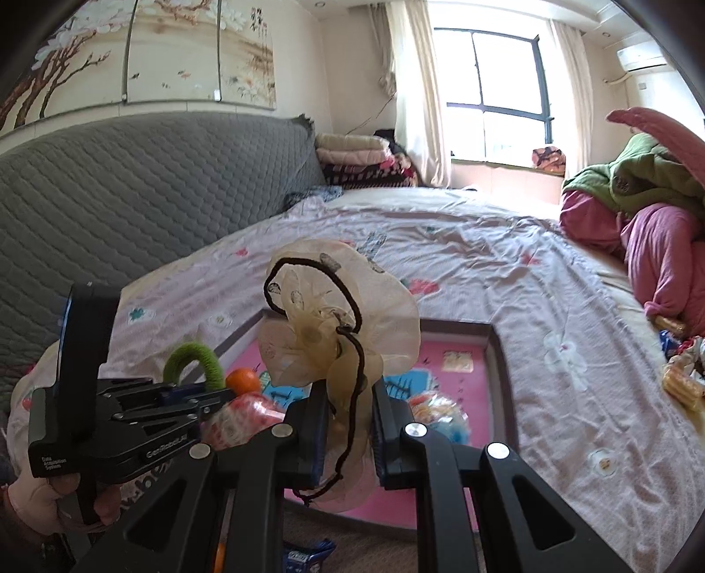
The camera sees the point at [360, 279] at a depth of 0.100 metres.
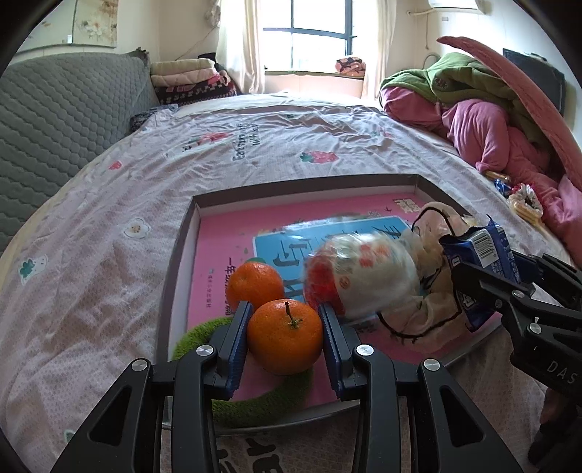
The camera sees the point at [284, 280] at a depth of 0.179 metres.
